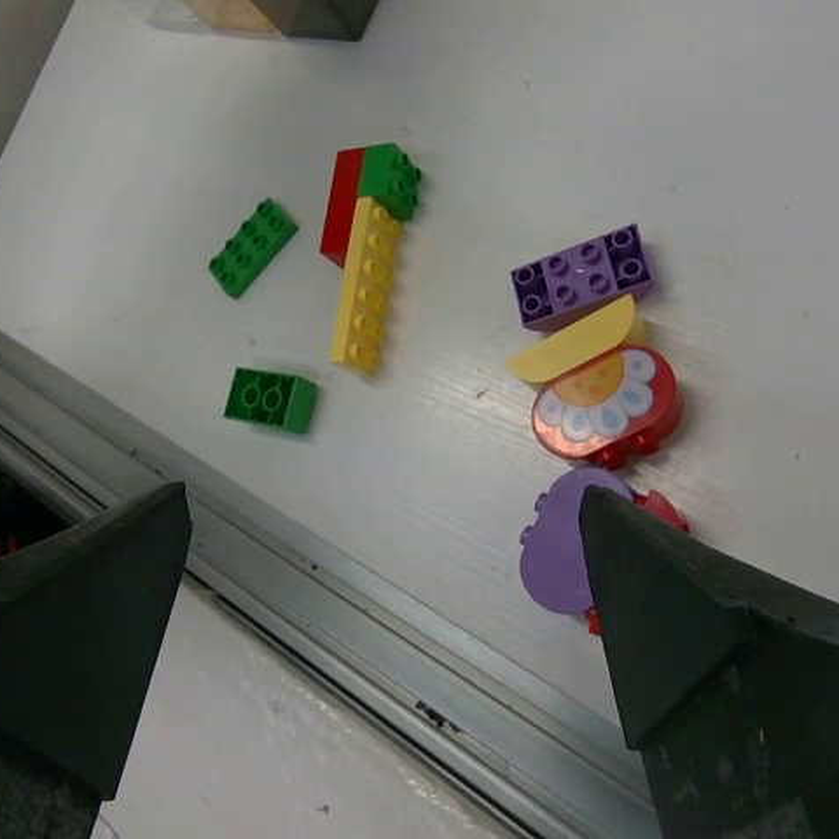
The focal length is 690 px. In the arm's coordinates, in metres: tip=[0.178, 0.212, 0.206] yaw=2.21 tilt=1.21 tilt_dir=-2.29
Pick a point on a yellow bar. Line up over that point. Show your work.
Yellow bar: pixel (364, 287)
Spot straight below the gripper: (602, 560)
Error right in the picture ~ -0.112 m
Error up in the picture ~ 0.148 m
Picture right, in the arm's axes = (cos(yaw), sin(yaw)) = (cos(2.21), sin(2.21)) = (-0.597, 0.803)
Picture up, in the arm's axes = (-sin(yaw), cos(yaw)) = (-0.803, -0.597)
Move = error right * picture right + error up * picture up = -0.112 * (-0.597, 0.803) + 0.148 * (-0.803, -0.597) = (-0.052, -0.178) m
Goal = tip + move = (0.178, 0.212) + (-0.052, -0.178) = (0.126, 0.034) m
Distance to move = sqrt((-0.052)**2 + (-0.178)**2) = 0.185 m
Lined up already (within 0.02 m)? 0.185 >= 0.02, so no
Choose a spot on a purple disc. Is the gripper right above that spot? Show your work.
Purple disc: pixel (565, 546)
Spot straight below the gripper: (602, 560)
Error right in the picture ~ -0.008 m
Error up in the picture ~ 0.005 m
Picture right, in the arm's axes = (cos(yaw), sin(yaw)) = (cos(2.21), sin(2.21)) = (-0.597, 0.803)
Picture up, in the arm's axes = (-sin(yaw), cos(yaw)) = (-0.803, -0.597)
Move = error right * picture right + error up * picture up = -0.008 * (-0.597, 0.803) + 0.005 * (-0.803, -0.597) = (0.001, -0.009) m
Goal = tip + move = (0.178, 0.212) + (0.001, -0.009) = (0.179, 0.203) m
Distance to move = sqrt(0.001**2 + (-0.009)**2) = 0.009 m
Lined up (within 0.02 m)? 0.009 < 0.02, so yes
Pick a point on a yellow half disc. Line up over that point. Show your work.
Yellow half disc: pixel (575, 343)
Spot straight below the gripper: (602, 560)
Error right in the picture ~ 0.003 m
Error up in the picture ~ 0.093 m
Picture right, in the arm's axes = (cos(yaw), sin(yaw)) = (cos(2.21), sin(2.21)) = (-0.597, 0.803)
Picture up, in the arm's axes = (-sin(yaw), cos(yaw)) = (-0.803, -0.597)
Move = error right * picture right + error up * picture up = 0.003 * (-0.597, 0.803) + 0.093 * (-0.803, -0.597) = (-0.076, -0.053) m
Goal = tip + move = (0.178, 0.212) + (-0.076, -0.053) = (0.102, 0.159) m
Distance to move = sqrt((-0.076)**2 + (-0.053)**2) = 0.093 m
Lined up already (within 0.02 m)? 0.093 >= 0.02, so no
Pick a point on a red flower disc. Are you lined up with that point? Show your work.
Red flower disc: pixel (607, 402)
Spot straight below the gripper: (602, 560)
Error right in the picture ~ 0.014 m
Error up in the picture ~ 0.064 m
Picture right, in the arm's axes = (cos(yaw), sin(yaw)) = (cos(2.21), sin(2.21)) = (-0.597, 0.803)
Picture up, in the arm's axes = (-sin(yaw), cos(yaw)) = (-0.803, -0.597)
Move = error right * picture right + error up * picture up = 0.014 * (-0.597, 0.803) + 0.064 * (-0.803, -0.597) = (-0.060, -0.027) m
Goal = tip + move = (0.178, 0.212) + (-0.060, -0.027) = (0.118, 0.185) m
Distance to move = sqrt((-0.060)**2 + (-0.027)**2) = 0.066 m
Lined up (within 0.02 m)? 0.066 >= 0.02, so no
